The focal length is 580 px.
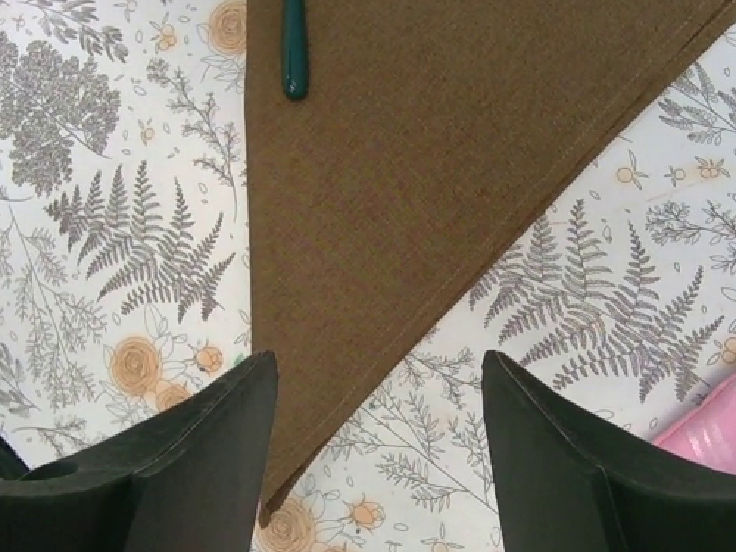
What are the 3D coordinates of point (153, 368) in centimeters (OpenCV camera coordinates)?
(-14.3, 6.2, 38.9)

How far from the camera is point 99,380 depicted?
400 mm

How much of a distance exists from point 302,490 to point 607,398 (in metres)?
0.188

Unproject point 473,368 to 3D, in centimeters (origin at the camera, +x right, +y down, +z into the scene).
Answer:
(6.0, 5.3, 33.0)

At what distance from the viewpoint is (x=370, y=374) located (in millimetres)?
341

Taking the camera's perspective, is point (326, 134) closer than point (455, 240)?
No

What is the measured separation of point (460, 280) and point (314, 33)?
0.182m

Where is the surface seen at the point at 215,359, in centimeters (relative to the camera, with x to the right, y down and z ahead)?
(-9.9, 5.5, 37.6)

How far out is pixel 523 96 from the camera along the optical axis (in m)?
0.330

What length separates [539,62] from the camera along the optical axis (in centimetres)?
32.9

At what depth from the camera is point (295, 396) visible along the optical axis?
13.89 inches

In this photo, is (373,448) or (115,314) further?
(115,314)

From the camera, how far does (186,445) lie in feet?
0.281

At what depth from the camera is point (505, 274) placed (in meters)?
0.328

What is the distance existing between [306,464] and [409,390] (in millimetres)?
80

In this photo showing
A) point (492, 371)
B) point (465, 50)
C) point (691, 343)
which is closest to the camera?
point (492, 371)

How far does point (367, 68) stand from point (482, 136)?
8.4 cm

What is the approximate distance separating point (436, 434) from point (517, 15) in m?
0.248

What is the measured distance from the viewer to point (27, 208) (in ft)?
1.404

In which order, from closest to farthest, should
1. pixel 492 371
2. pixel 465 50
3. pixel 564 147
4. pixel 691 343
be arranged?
pixel 492 371 → pixel 691 343 → pixel 564 147 → pixel 465 50

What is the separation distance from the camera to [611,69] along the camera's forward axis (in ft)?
1.040

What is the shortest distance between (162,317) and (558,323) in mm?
253

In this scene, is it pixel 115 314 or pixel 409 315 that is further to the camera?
pixel 115 314
